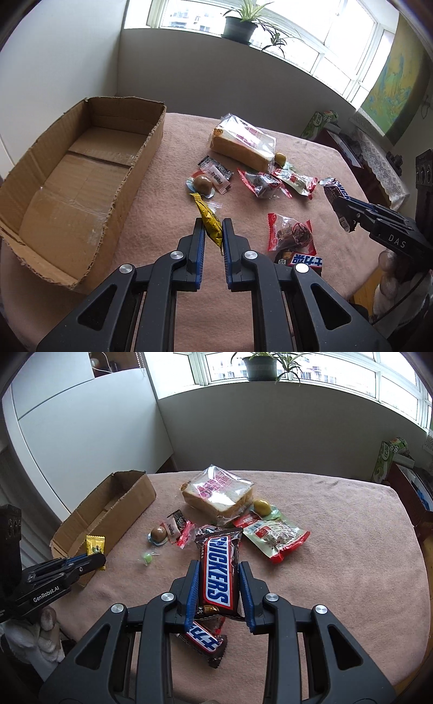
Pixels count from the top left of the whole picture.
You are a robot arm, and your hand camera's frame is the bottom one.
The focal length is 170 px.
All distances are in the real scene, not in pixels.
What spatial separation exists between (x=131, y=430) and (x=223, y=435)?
41.2 cm

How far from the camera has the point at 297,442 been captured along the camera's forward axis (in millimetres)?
626

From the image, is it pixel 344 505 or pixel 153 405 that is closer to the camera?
pixel 344 505

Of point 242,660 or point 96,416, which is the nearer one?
point 242,660

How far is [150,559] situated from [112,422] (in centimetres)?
53.4

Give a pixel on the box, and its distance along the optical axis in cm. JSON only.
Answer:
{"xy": [108, 514], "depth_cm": 24.1}

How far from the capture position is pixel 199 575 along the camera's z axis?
107 millimetres

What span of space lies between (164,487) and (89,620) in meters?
0.318

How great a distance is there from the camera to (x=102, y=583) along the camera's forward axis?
0.726 feet

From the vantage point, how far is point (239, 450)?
744mm

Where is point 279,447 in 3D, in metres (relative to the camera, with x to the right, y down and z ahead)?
(0.287, -0.350, 0.674)

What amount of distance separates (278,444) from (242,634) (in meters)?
0.748

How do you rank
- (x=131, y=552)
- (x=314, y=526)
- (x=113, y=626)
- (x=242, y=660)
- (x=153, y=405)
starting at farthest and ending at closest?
(x=153, y=405)
(x=131, y=552)
(x=314, y=526)
(x=242, y=660)
(x=113, y=626)

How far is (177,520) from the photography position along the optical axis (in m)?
0.278

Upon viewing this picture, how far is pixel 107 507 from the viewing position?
364mm

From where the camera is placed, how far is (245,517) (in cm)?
26.2

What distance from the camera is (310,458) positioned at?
0.662m

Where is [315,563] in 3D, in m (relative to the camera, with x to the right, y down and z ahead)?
(0.131, 0.054, 0.189)
